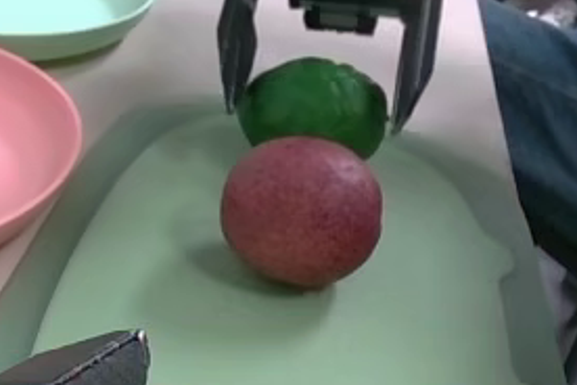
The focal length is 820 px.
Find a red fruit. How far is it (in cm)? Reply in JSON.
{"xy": [299, 214], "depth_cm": 30.2}
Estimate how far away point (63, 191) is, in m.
0.341
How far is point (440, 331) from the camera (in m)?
0.322
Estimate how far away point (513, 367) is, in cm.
31.5
